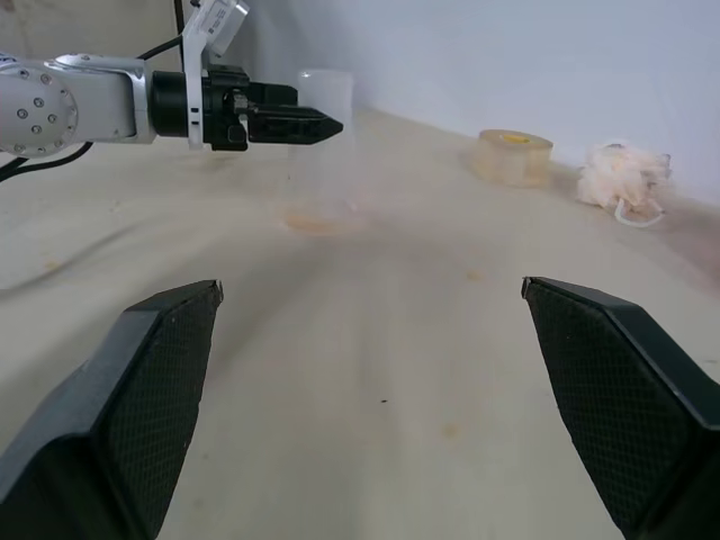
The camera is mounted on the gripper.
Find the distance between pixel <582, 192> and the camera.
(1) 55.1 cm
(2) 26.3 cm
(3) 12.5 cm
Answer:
(1)
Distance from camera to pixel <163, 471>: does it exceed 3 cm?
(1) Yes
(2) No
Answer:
(1)
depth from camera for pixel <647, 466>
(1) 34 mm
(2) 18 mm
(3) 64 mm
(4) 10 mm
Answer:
(3)
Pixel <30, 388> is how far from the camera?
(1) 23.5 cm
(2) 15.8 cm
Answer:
(1)
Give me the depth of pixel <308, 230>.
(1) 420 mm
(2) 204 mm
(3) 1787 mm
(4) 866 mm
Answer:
(1)
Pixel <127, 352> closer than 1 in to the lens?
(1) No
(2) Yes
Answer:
(1)
